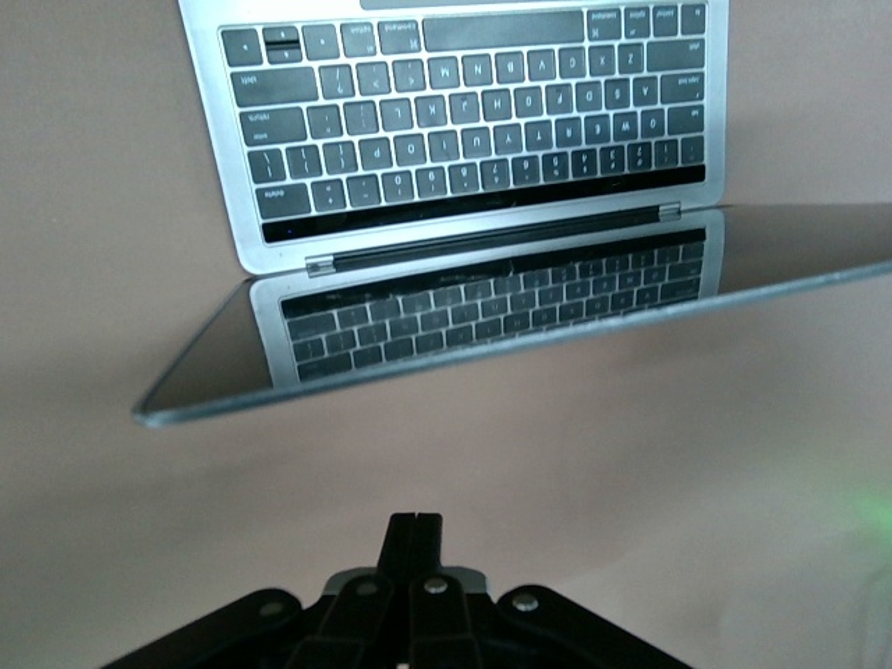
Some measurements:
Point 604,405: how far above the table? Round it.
0 centimetres
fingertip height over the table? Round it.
17 centimetres
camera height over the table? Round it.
31 centimetres
